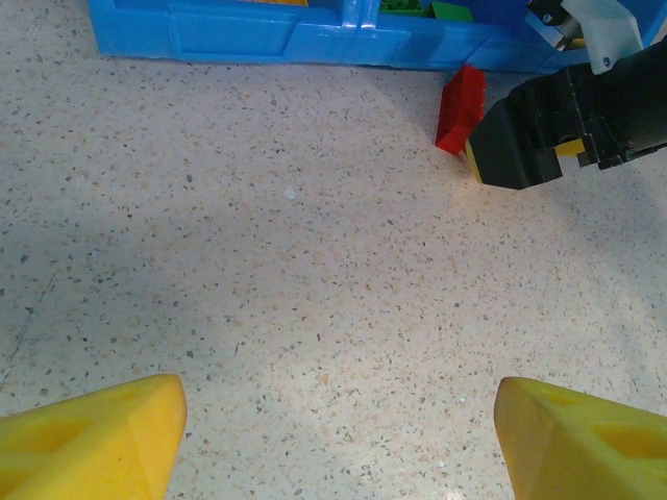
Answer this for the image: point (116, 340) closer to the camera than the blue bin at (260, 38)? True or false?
true
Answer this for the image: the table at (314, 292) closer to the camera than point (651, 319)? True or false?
true
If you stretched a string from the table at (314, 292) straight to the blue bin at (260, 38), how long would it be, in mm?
about 161 millimetres
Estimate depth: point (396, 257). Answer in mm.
about 279 millimetres
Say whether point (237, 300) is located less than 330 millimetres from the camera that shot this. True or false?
true
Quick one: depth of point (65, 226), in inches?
about 8.5 inches
